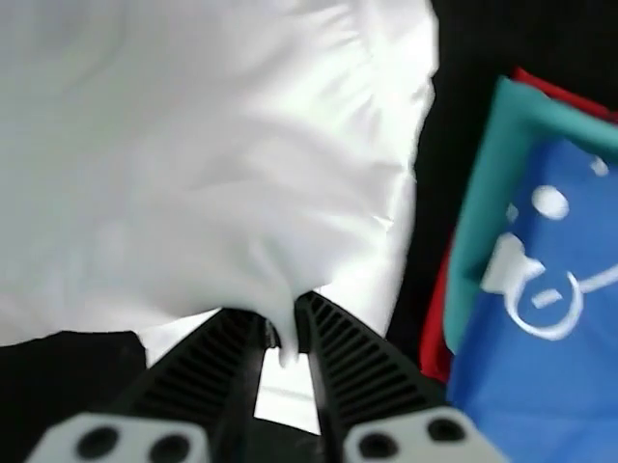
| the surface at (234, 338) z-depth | 10.8 cm. |
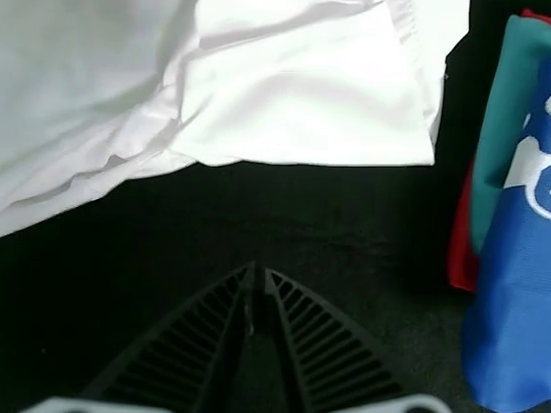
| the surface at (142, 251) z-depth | 25.9 cm. |
